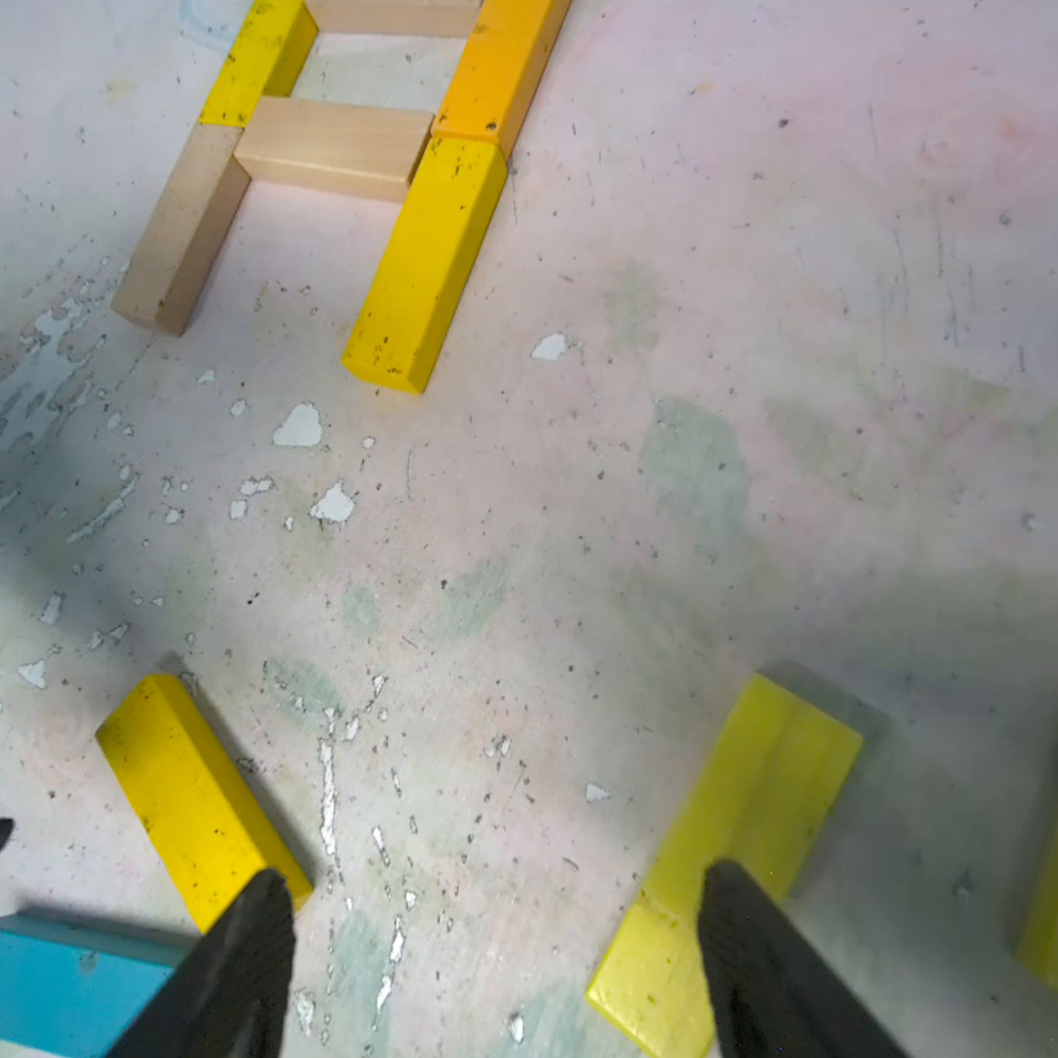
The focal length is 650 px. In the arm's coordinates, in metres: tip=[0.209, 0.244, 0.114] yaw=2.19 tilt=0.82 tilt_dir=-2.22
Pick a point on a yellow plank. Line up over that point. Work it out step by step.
Yellow plank: pixel (214, 834)
Going straight down, the gripper lands at: (590, 815)
Gap right in the picture ≈ -0.119 m
Gap up in the picture ≈ -0.008 m
Picture right, in the arm's axes = (cos(yaw), sin(yaw)) = (cos(2.19), sin(2.19)) = (-0.580, 0.814)
Picture up, in the arm's axes = (-sin(yaw), cos(yaw)) = (-0.814, -0.580)
Move = gap right * picture right + gap up * picture up = -0.119 * (-0.580, 0.814) + (-0.008) * (-0.814, -0.580) = (0.076, -0.092) m
Goal = tip + move = (0.209, 0.244) + (0.076, -0.092) = (0.285, 0.152) m
Length of the move = sqrt(0.076^2 + (-0.092)^2) = 0.119 m
Lined up before the move (within 0.02 m)? 0.119 >= 0.02, so no
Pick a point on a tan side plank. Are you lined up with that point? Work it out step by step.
Tan side plank: pixel (311, 143)
Going straight down, the gripper lands at: (590, 815)
Gap right in the picture ≈ -0.103 m
Gap up in the picture ≈ 0.240 m
Picture right, in the arm's axes = (cos(yaw), sin(yaw)) = (cos(2.19), sin(2.19)) = (-0.580, 0.814)
Picture up, in the arm's axes = (-sin(yaw), cos(yaw)) = (-0.814, -0.580)
Move = gap right * picture right + gap up * picture up = -0.103 * (-0.580, 0.814) + 0.240 * (-0.814, -0.580) = (-0.136, -0.223) m
Goal = tip + move = (0.209, 0.244) + (-0.136, -0.223) = (0.073, 0.021) m
Length of the move = sqrt((-0.136)^2 + (-0.223)^2) = 0.261 m
Lined up (within 0.02 m)? 0.261 >= 0.02, so no
